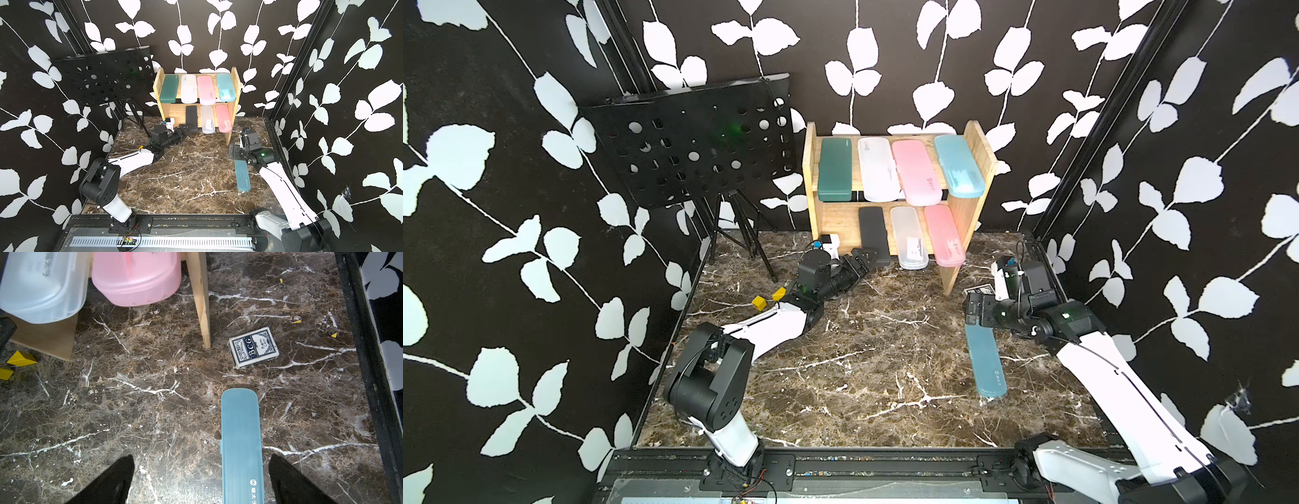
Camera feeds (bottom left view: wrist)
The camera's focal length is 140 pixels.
What's the sideways correction so the jaws line up with the card box at column 252, row 346? [cm]
right 11.4 cm
